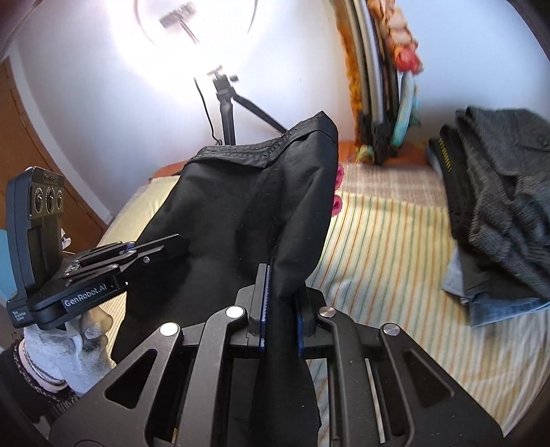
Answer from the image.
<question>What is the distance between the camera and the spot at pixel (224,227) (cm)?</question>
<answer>16.1 centimetres</answer>
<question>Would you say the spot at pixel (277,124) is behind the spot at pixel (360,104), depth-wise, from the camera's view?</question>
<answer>yes</answer>
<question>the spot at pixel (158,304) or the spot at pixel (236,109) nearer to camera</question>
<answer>the spot at pixel (158,304)</answer>
